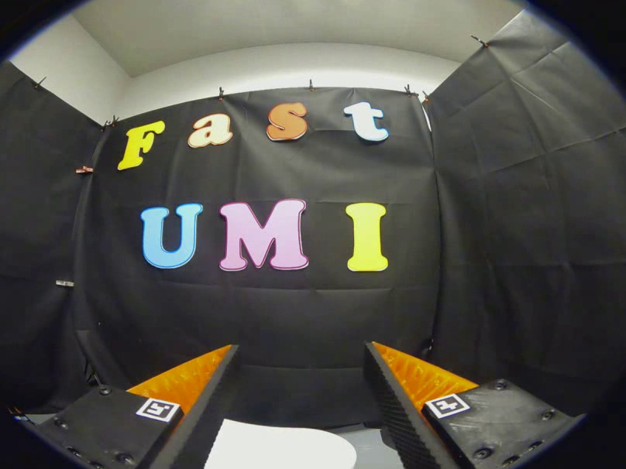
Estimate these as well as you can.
Operator: how far away is the spot at pixel (418, 275) from the camera in this shot
Robot: 0.912 m
Operator: The spot at pixel (314, 123) and the spot at pixel (219, 279): which of them is farther from the lens?
Robot: The spot at pixel (314, 123)
Operator: Estimate the camera's range to the spot at pixel (148, 109).
Robot: 1.286 m
